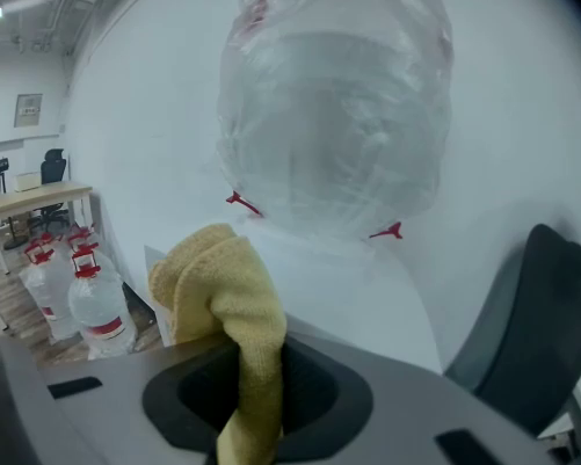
- Looking at this photo, is pixel (124, 299) or pixel (209, 357) farther from where the picture was taken?
- Pixel (124, 299)
- Looking at this photo, is pixel (274, 380) or pixel (196, 209) farther from where the picture was taken?
- Pixel (196, 209)
- Looking at this photo, is pixel (413, 157) or pixel (245, 375) farther from where the picture was taken?
- Pixel (413, 157)
- Need depth of pixel (244, 333) from the camera.
- About 8.0 cm
- If I drew a straight line from pixel (245, 375) to pixel (274, 380), how long would it be?
- About 1.7 cm
- Pixel (196, 209) from pixel (124, 299), distance?
- About 65.0 cm
